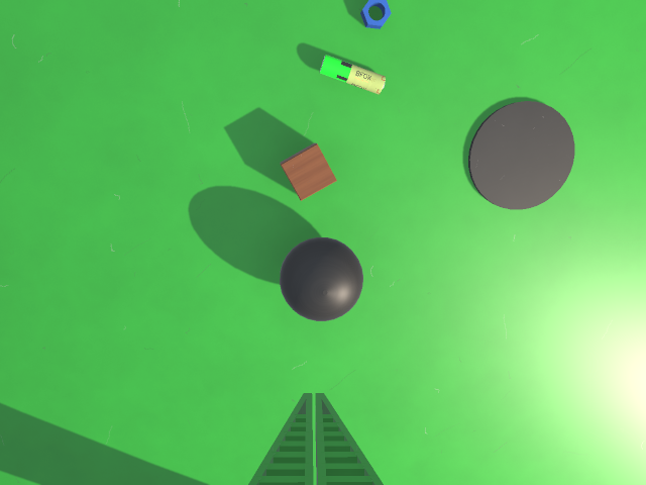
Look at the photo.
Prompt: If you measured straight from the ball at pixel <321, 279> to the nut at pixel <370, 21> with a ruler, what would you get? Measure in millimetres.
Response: 198 mm

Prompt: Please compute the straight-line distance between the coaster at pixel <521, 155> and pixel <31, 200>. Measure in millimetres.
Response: 404 mm

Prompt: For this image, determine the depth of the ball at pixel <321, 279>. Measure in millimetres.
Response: 331 mm

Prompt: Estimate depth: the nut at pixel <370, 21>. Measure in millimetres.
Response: 346 mm

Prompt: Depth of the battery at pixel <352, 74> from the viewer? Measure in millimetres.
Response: 350 mm

